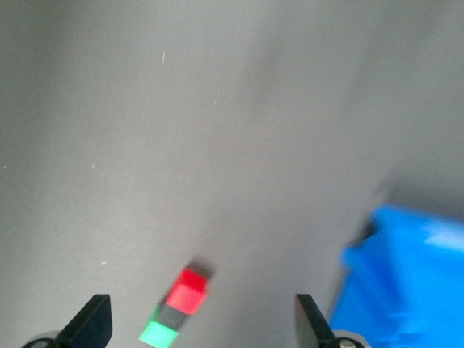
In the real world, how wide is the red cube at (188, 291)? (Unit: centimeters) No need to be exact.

4

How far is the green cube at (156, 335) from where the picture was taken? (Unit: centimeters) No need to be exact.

40

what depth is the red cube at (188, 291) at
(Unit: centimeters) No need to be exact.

36

